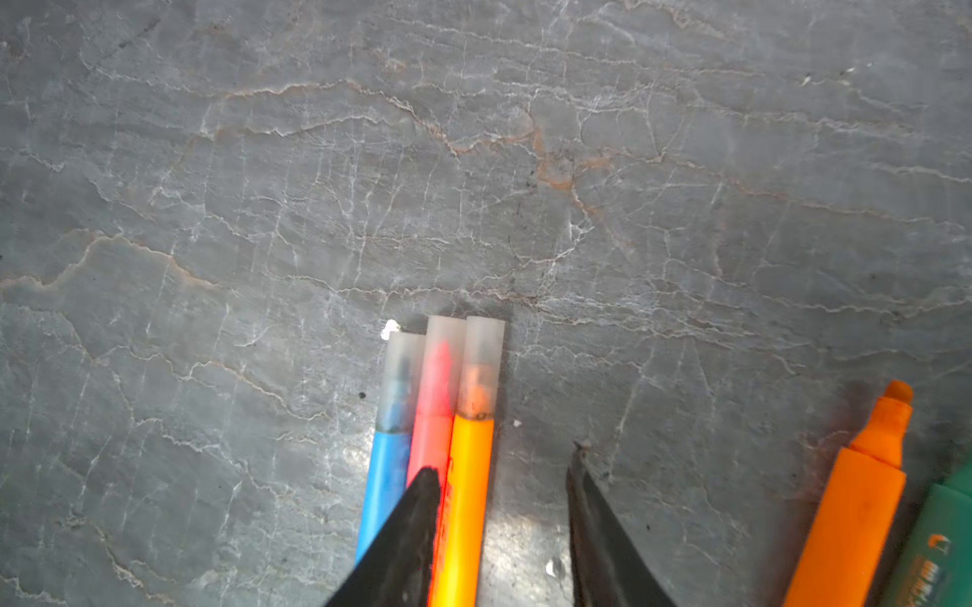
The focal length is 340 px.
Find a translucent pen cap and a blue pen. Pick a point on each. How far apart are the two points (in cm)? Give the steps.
Translucent pen cap: at (484, 330), depth ≈ 13.1 cm
Blue pen: at (406, 346), depth ≈ 13.4 cm
Difference across the image ≈ 3.1 cm
Depth difference = 13.4 − 13.1 = 0.3 cm
Total distance = √(difference across the image² + depth difference²) = √(3.1² + 0.3²) = 3.1 cm
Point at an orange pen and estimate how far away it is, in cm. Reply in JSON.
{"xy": [865, 485], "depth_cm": 10.8}
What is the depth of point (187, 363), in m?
0.160
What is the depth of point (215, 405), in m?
0.155
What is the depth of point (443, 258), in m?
0.149
